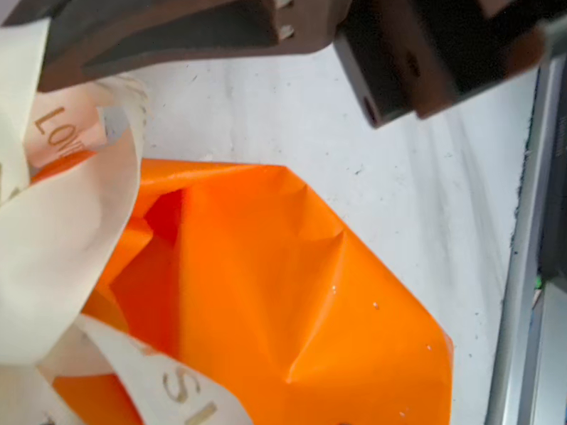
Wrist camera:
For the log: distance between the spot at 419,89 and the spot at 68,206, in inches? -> ~3.2 inches
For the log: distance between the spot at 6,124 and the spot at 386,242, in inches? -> ~8.5 inches
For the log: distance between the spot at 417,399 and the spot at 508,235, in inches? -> ~6.7 inches
